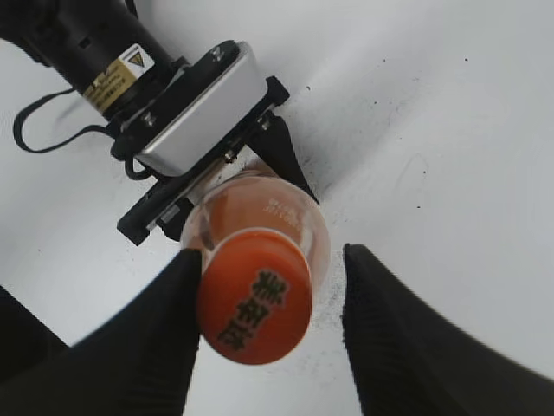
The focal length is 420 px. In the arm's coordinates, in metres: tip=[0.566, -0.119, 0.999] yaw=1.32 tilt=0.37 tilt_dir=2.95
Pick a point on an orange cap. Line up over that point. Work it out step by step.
Orange cap: at (254, 292)
Spot straight below the gripper: (274, 281)
Error right in the picture ~ -0.005 m
Error up in the picture ~ 0.002 m
Picture right, in the arm's axes = (cos(yaw), sin(yaw)) = (cos(1.32), sin(1.32)) = (0.248, 0.969)
Picture up, in the arm's axes = (-sin(yaw), cos(yaw)) = (-0.969, 0.248)
Move = error right * picture right + error up * picture up = -0.005 * (0.248, 0.969) + 0.002 * (-0.969, 0.248) = (-0.003, -0.004) m
Goal = tip + move = (0.566, -0.119) + (-0.003, -0.004) = (0.563, -0.123) m
Length of the move = sqrt((-0.003)**2 + (-0.004)**2) = 0.005 m
Lined up to begin with (within 0.02 m)? 0.005 < 0.02, so yes
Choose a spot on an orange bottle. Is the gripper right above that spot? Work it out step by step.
Orange bottle: at (258, 230)
Spot straight below the gripper: (274, 281)
Error right in the picture ~ -0.004 m
Error up in the picture ~ 0.015 m
Picture right, in the arm's axes = (cos(yaw), sin(yaw)) = (cos(1.32), sin(1.32)) = (0.248, 0.969)
Picture up, in the arm's axes = (-sin(yaw), cos(yaw)) = (-0.969, 0.248)
Move = error right * picture right + error up * picture up = -0.004 * (0.248, 0.969) + 0.015 * (-0.969, 0.248) = (-0.016, 0.000) m
Goal = tip + move = (0.566, -0.119) + (-0.016, 0.000) = (0.550, -0.119) m
Length of the move = sqrt((-0.016)**2 + 0.000**2) = 0.016 m
Lined up (within 0.02 m)? 0.016 < 0.02, so yes
